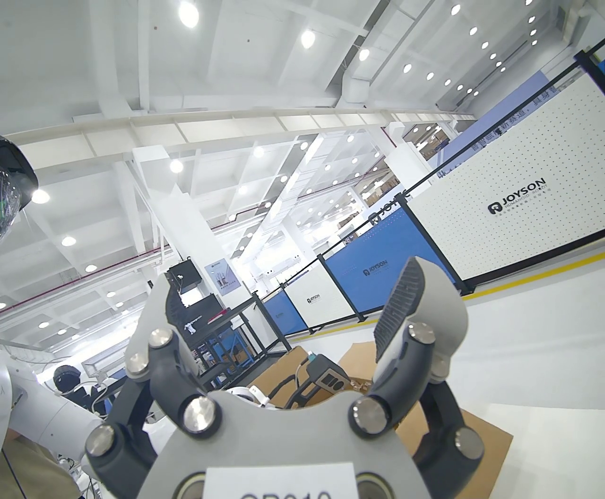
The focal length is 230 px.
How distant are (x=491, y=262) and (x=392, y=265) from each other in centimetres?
90.1

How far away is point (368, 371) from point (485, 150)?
6.719 ft

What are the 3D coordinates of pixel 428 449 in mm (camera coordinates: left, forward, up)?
(-42, 65, -59)

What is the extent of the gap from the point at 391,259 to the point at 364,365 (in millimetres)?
2211

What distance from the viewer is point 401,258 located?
244.3cm

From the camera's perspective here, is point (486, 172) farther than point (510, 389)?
Yes

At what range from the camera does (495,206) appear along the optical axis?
1721 millimetres

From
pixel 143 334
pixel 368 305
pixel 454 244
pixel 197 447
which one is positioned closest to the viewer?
pixel 197 447

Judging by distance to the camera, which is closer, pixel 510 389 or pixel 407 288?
pixel 407 288

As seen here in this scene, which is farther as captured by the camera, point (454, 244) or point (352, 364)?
point (454, 244)

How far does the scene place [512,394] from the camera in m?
1.005

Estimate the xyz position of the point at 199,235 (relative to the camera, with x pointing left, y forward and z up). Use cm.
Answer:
(152.5, 385.0, 23.1)

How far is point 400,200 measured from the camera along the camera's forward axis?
223.9cm

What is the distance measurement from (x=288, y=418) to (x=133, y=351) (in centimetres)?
5.9

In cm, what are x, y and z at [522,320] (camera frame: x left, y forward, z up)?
(-149.7, 135.4, -44.5)

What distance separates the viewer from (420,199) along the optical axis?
2.106m

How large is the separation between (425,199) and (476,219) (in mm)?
439

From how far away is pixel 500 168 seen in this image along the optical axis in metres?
1.613

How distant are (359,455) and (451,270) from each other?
2588 mm

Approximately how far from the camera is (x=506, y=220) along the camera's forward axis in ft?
5.576

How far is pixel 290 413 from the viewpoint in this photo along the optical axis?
0.061 m

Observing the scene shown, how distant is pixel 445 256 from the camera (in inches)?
83.70

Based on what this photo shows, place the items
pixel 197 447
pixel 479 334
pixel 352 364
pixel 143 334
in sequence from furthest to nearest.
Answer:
1. pixel 479 334
2. pixel 352 364
3. pixel 143 334
4. pixel 197 447
